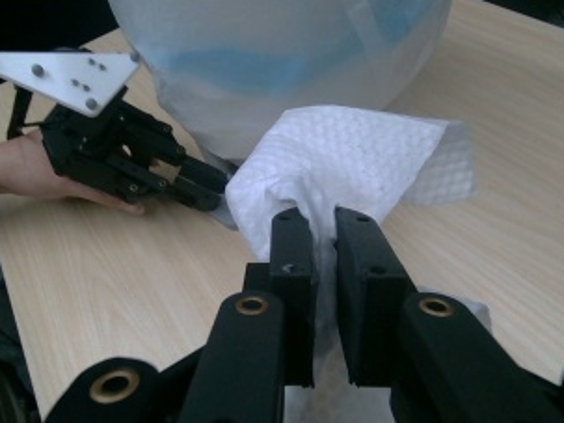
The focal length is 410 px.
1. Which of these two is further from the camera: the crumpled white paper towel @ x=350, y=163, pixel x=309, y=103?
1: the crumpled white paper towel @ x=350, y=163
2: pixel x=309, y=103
2
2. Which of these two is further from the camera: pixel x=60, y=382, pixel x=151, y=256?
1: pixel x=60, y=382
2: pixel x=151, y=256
2
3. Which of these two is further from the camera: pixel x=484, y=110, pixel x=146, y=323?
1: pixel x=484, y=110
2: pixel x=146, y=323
1
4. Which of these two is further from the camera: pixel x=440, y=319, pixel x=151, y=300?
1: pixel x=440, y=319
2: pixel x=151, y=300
2
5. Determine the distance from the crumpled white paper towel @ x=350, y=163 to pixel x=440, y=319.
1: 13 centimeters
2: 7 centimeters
2
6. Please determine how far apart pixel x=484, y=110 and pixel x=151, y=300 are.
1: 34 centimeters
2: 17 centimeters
1
